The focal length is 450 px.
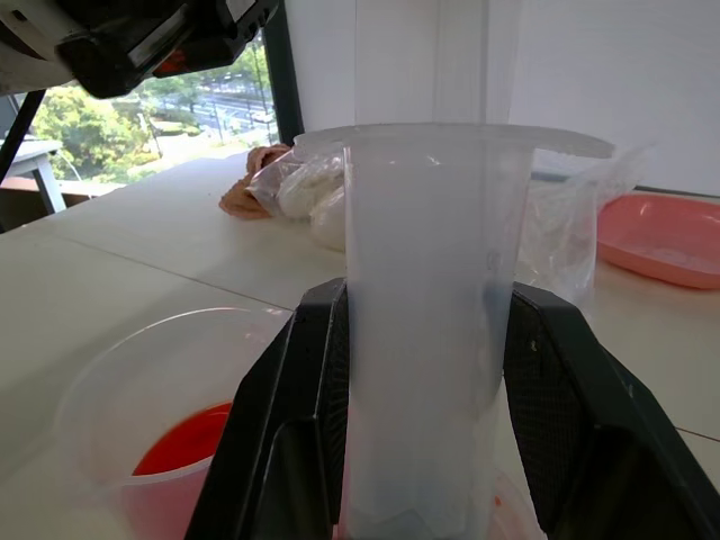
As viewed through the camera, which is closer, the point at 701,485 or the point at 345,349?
the point at 701,485

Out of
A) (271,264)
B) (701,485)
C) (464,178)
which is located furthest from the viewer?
(271,264)

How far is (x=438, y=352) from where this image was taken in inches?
3.35

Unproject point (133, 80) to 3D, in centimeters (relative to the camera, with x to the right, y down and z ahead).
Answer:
(-5.8, -5.0, 11.5)

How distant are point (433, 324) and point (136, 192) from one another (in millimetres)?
749

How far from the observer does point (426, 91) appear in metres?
0.082

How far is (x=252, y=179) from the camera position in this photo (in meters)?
0.507

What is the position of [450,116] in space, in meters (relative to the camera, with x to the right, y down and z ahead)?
(0.018, -0.029, 0.082)

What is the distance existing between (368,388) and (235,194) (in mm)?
478

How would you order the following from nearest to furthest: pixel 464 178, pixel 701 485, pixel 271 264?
pixel 701 485
pixel 464 178
pixel 271 264

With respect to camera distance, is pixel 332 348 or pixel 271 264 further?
pixel 271 264

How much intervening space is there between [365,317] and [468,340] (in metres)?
0.020

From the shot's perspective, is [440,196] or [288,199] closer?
[440,196]

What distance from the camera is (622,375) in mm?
63

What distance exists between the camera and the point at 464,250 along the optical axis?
0.268ft

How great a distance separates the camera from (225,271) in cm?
46.1

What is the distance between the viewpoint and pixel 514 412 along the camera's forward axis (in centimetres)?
7.9

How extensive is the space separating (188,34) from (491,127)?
110 mm

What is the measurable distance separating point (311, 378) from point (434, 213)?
37 mm

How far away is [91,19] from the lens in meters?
0.123

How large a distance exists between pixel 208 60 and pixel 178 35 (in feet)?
0.065

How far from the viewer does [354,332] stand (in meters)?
0.089

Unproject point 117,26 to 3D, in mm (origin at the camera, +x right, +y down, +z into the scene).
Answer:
(-59, -61, 110)
